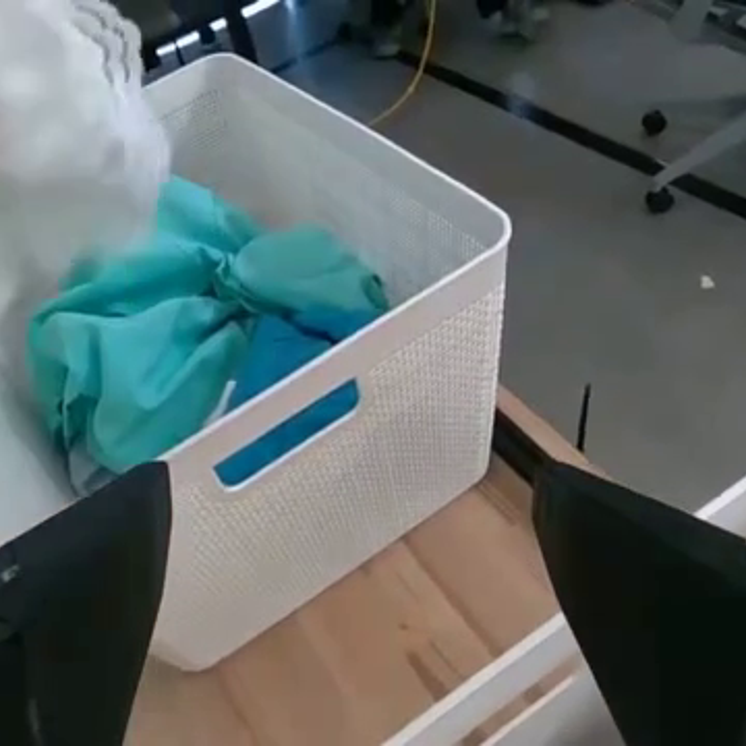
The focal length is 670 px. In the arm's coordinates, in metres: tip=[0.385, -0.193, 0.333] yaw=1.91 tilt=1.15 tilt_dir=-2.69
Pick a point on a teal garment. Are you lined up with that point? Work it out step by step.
Teal garment: at (179, 330)
Where the gripper would land if it went straight down: (433, 721)
Offset right in the picture ≈ -0.139 m
Offset up in the picture ≈ 0.277 m
Picture right, in the arm's axes = (cos(yaw), sin(yaw)) = (cos(1.91), sin(1.91)) = (-0.333, 0.943)
Picture up, in the arm's axes = (-sin(yaw), cos(yaw)) = (-0.943, -0.333)
Move = offset right × picture right + offset up × picture up = -0.139 × (-0.333, 0.943) + 0.277 × (-0.943, -0.333) = (-0.215, -0.223) m
New position = tip + move = (0.385, -0.193) + (-0.215, -0.223) = (0.170, -0.416) m
Distance to move = √((-0.215)² + (-0.223)²) = 0.310 m
Lined up (within 0.02 m)? 0.310 ≥ 0.02, so no
